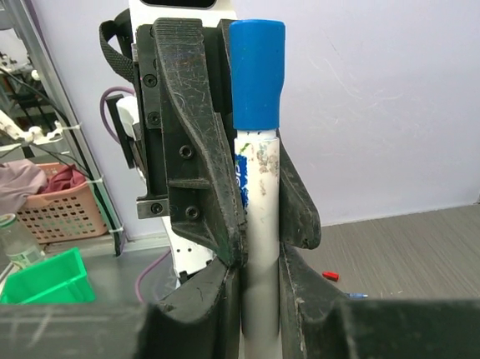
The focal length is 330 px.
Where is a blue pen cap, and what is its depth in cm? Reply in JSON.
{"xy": [256, 39], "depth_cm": 9.3}
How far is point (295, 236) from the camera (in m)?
0.108
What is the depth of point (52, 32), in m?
0.607
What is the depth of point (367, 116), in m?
0.767
